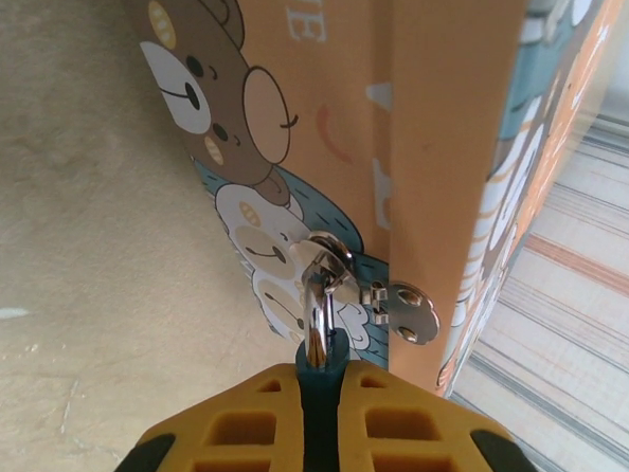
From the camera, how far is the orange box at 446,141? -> about 0.057 meters
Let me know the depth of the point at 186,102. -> about 0.095 meters
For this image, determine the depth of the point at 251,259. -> about 0.136 meters
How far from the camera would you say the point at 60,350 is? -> about 0.122 meters
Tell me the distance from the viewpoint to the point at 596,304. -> about 0.658 meters
